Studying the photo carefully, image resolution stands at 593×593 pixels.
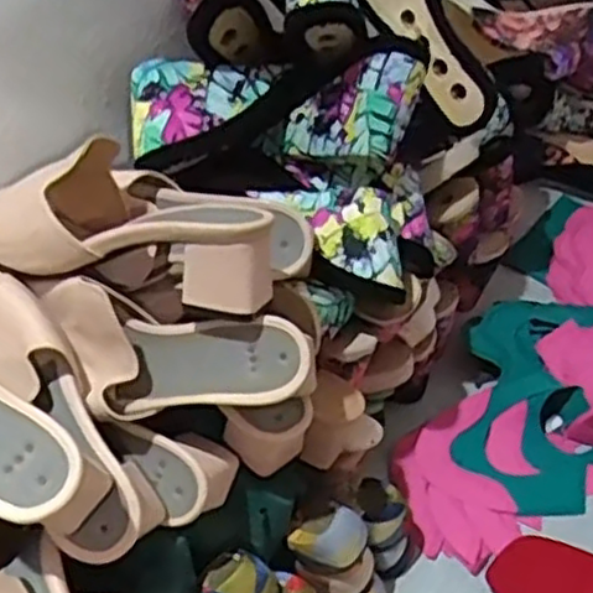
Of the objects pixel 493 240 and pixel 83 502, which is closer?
pixel 83 502

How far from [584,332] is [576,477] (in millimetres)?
158

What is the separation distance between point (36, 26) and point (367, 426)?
1.297 ft

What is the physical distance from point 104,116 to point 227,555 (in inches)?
14.38

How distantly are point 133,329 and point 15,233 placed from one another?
0.093 meters

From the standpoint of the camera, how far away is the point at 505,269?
3.119 ft

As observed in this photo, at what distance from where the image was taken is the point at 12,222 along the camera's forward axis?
55.6cm

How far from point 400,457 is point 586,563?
208mm

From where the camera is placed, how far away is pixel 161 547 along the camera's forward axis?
58.7 centimetres

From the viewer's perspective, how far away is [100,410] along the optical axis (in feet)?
1.857

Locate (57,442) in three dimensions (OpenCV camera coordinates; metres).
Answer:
(-0.131, 0.082, 0.482)

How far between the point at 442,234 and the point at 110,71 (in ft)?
1.015

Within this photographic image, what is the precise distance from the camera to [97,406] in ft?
1.857

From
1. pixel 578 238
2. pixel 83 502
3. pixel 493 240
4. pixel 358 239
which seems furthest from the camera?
pixel 578 238

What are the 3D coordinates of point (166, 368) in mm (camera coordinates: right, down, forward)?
(-86, 49, 580)

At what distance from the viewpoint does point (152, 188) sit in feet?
2.170

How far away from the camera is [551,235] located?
1019 millimetres

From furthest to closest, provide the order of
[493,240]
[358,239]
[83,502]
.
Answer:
1. [493,240]
2. [358,239]
3. [83,502]

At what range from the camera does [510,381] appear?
82.1 centimetres

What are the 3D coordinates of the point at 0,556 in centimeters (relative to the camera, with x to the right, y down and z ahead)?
(-18.3, 16.3, 54.1)

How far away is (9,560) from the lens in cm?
54.5

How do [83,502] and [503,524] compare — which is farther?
[503,524]
